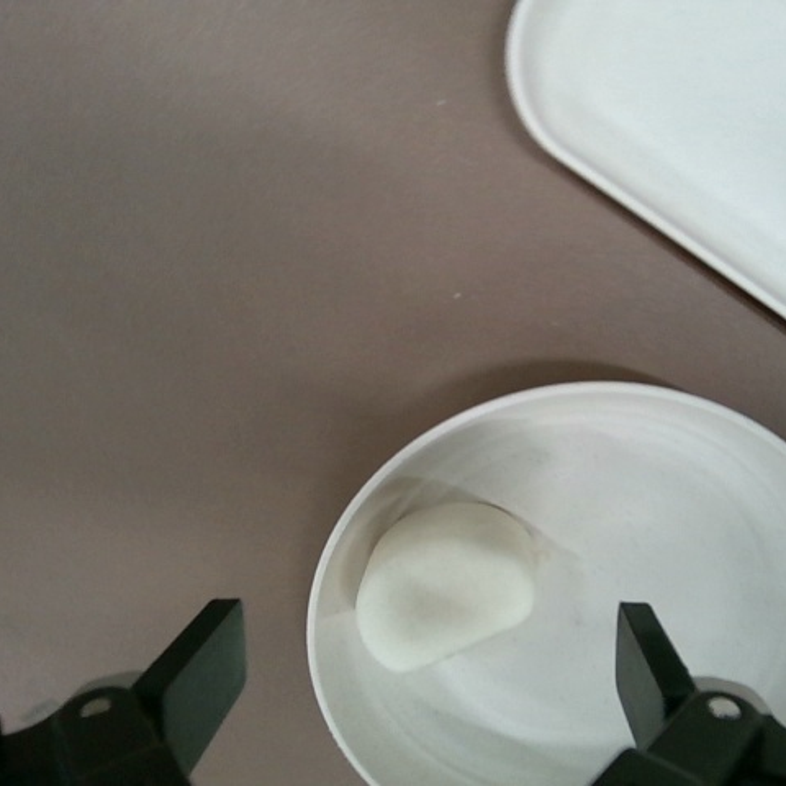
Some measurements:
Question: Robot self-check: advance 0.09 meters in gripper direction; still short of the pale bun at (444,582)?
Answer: nope

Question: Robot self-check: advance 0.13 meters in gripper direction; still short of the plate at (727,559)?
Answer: nope

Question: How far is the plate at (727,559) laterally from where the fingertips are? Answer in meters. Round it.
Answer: Best guess: 0.10 meters right.

